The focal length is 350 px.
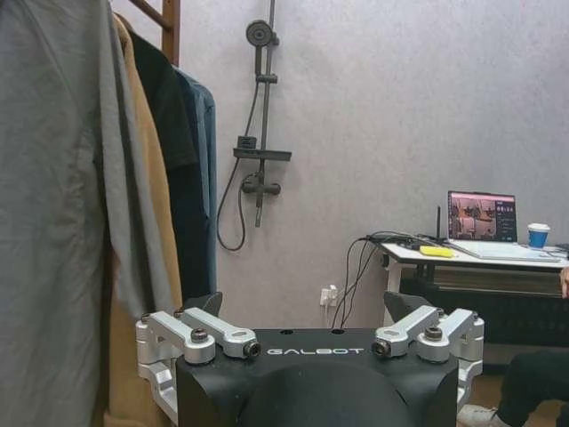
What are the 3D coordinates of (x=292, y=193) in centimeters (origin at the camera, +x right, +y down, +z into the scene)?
(2.8, -12.5, 180.3)

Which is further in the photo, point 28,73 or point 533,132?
point 533,132

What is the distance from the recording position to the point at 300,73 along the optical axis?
1738 mm

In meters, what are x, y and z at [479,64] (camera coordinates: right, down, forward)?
(0.970, -0.770, 1.746)

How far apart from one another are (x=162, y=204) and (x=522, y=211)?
196.9 centimetres

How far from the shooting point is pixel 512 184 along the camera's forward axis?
1.82 m

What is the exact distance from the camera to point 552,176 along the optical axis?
5.957 feet

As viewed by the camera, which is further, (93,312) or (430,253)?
(430,253)

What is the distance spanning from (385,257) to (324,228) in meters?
0.37

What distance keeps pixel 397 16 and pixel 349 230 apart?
108.9 cm

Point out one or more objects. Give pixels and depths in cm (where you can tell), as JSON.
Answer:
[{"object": "rack post", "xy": [171, 27], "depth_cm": 95.2}, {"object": "garment", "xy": [205, 170]}]

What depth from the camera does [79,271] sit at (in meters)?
0.36

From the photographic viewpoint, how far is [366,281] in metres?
1.83

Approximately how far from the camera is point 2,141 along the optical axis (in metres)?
0.30

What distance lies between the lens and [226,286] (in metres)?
1.85

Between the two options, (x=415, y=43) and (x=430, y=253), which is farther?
(x=415, y=43)

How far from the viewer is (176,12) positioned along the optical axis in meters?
0.97

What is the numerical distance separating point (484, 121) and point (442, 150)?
258 mm
